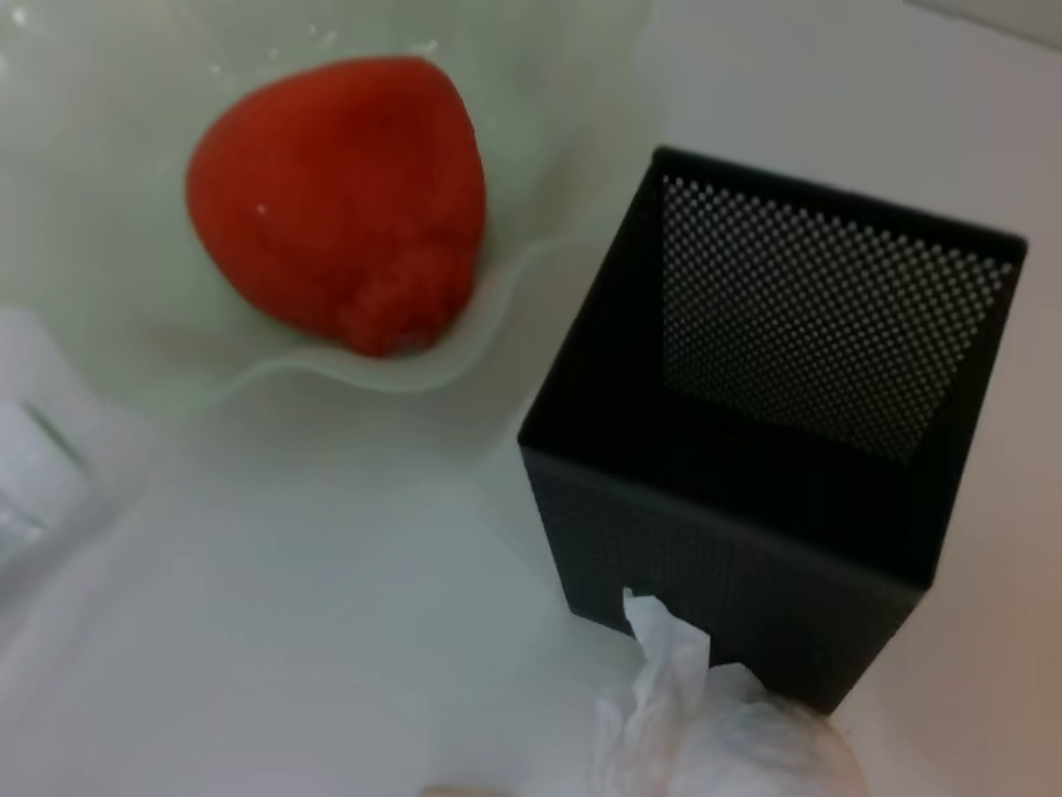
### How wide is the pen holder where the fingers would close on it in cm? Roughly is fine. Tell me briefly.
Looks like 7 cm.

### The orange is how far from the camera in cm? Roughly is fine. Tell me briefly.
About 28 cm.

